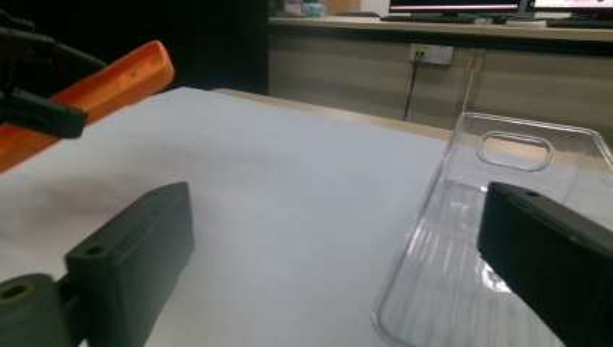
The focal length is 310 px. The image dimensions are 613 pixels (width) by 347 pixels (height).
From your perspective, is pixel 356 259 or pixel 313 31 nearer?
pixel 356 259

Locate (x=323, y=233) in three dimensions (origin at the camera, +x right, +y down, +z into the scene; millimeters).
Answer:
(14, 48, 254)

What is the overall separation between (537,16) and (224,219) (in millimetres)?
1723

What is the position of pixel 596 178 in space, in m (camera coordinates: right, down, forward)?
(0.202, 0.003, 0.217)

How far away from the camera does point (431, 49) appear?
131.8cm

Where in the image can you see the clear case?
[464,239]

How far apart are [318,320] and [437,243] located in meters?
0.113

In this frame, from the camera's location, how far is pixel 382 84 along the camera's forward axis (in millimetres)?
1496

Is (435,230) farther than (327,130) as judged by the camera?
No

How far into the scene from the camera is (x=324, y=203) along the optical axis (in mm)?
290

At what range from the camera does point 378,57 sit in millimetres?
1449

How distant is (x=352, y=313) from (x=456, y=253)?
9.6 cm

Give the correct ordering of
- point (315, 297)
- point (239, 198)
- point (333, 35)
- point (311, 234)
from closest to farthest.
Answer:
1. point (315, 297)
2. point (311, 234)
3. point (239, 198)
4. point (333, 35)

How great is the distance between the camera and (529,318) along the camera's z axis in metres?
0.184

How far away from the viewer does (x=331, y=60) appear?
1.569 m

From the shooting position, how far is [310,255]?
0.232 m

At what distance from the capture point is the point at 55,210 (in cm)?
27.9

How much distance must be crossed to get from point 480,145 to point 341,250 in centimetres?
17.1
